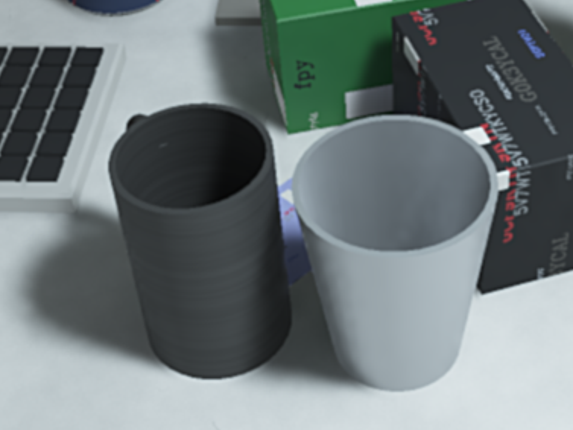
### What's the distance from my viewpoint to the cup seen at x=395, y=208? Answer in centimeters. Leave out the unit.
52.0

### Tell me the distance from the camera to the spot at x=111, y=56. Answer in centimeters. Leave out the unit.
67.8

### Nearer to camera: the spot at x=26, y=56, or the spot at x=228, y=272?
spot at x=228, y=272

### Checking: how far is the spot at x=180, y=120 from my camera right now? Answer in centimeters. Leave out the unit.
50.3

